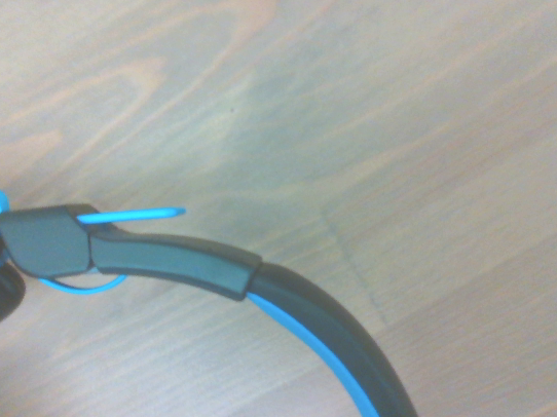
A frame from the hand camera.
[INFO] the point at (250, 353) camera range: 18.6 cm
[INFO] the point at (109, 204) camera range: 18.4 cm
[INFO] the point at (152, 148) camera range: 18.4 cm
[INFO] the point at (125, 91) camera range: 18.4 cm
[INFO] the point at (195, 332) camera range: 18.6 cm
